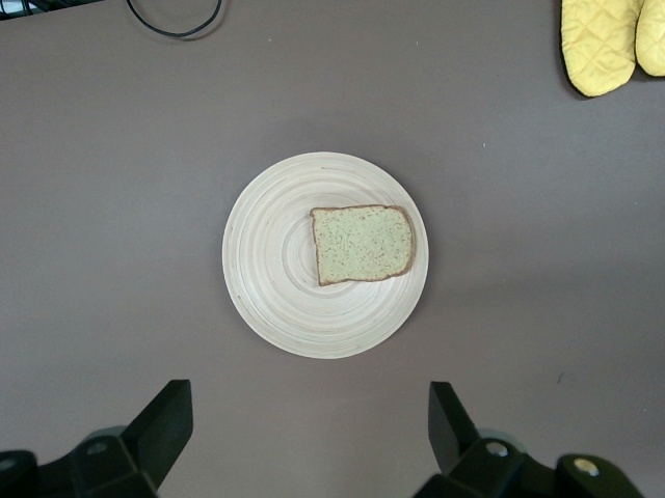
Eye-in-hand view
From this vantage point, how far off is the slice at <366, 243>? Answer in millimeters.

~576 millimeters

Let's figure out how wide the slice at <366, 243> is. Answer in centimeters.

~14.0 centimeters

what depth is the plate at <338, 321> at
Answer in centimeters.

~60.9 centimeters

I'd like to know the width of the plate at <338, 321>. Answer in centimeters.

~30.1 centimeters

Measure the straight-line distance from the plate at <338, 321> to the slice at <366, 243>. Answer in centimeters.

~12.8 centimeters

